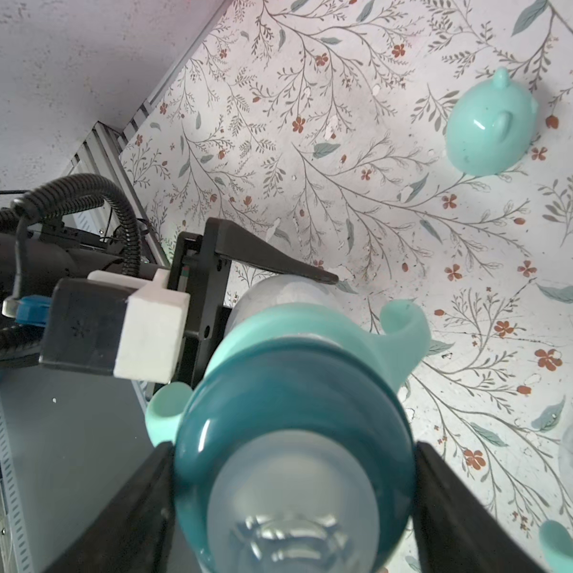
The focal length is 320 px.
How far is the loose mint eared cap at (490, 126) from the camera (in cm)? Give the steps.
Real size: about 6.8 cm
Edges: (460, 98), (522, 157)
Apparent size = sqrt((522 - 460)^2 + (157 - 98)^2) = 86 px
Depth = focal length * real size / apparent size = 320 * 6.8 / 86 = 25.3 cm
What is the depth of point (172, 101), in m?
0.494
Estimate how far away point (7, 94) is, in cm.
48.4
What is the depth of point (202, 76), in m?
0.470
